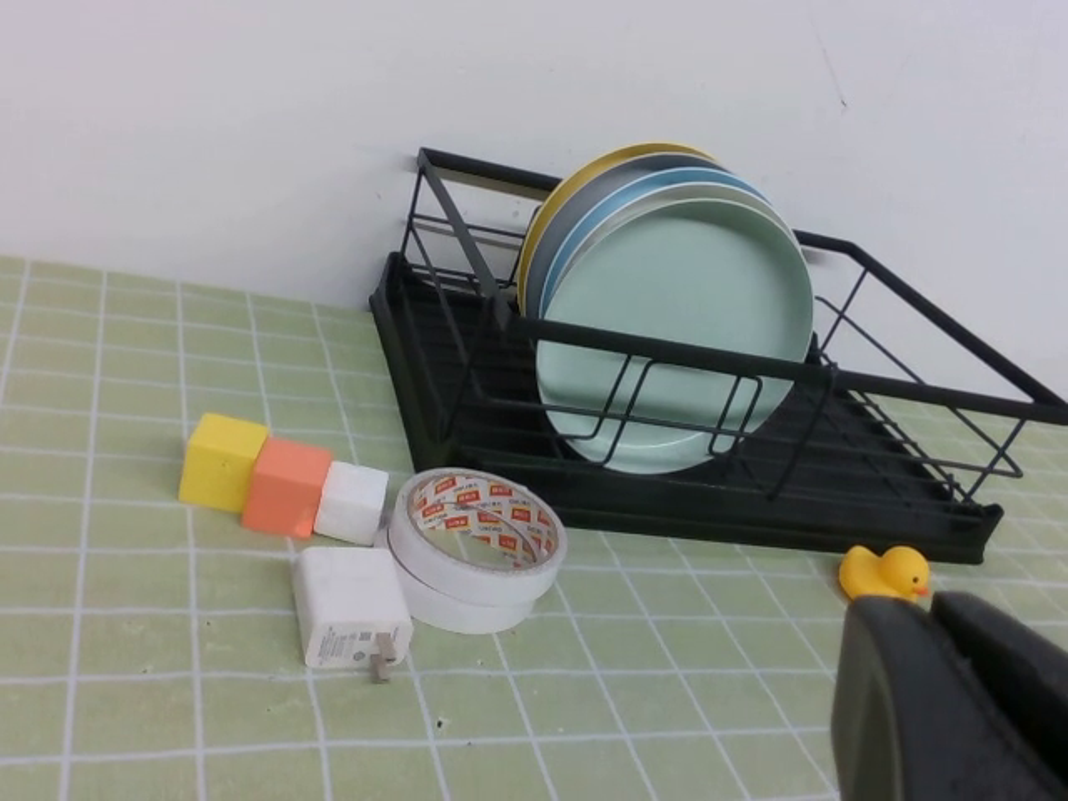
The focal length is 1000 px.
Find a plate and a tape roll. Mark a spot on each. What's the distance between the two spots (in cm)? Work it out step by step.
Plate: at (703, 271), depth ≈ 67.6 cm
Tape roll: at (446, 509), depth ≈ 56.8 cm
Difference across the image ≈ 22.2 cm
Depth difference = 67.6 − 56.8 = 10.8 cm
Straight-line distance = √(difference across the image² + depth difference²) = √(22.2² + 10.8²) = 24.7 cm
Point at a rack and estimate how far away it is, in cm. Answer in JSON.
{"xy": [831, 476], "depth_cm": 74.7}
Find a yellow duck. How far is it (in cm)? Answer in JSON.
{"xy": [898, 574], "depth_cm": 61.8}
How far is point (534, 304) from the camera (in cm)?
64.7
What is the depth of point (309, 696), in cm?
44.3
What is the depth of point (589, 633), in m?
0.54
